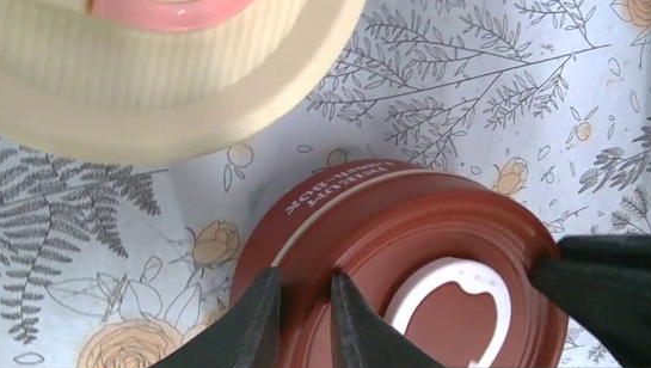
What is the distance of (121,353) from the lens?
188 mm

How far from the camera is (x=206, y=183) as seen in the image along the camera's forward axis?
188mm

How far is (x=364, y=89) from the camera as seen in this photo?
0.204 metres

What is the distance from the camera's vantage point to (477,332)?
6.64 inches

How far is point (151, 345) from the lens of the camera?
0.629 feet

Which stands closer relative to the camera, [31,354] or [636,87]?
[31,354]

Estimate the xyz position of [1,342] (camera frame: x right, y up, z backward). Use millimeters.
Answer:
(-112, -55, -171)

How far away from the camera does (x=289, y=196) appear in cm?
18.8

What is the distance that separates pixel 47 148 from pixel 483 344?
14.3cm

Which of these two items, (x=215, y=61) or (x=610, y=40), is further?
(x=610, y=40)

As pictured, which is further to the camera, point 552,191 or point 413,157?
point 552,191

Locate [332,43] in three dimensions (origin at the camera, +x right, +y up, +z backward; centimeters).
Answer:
(0.2, 3.4, -12.6)

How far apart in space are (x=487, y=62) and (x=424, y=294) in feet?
0.380

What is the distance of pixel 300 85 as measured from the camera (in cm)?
12.5

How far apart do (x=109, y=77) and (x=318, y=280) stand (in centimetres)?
7.4

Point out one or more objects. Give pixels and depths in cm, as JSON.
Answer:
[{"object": "cream-lidded pot", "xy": [104, 44], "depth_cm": 11.2}]

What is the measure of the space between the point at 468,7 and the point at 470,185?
0.295ft

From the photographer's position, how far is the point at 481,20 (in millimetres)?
218
